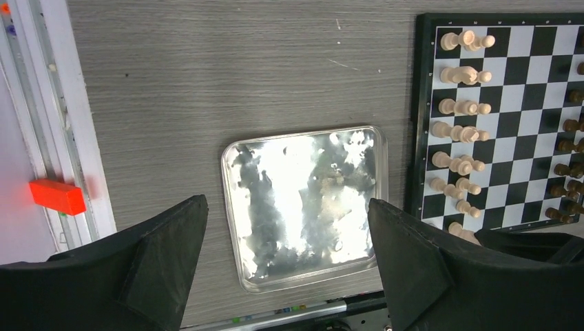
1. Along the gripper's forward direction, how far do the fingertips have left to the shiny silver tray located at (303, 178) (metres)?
About 0.12 m
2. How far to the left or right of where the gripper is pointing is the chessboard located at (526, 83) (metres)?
Right 0.28 m
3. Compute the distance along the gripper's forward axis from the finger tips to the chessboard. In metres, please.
About 0.22 m
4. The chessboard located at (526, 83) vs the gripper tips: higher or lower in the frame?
Higher
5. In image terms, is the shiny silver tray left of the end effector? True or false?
False
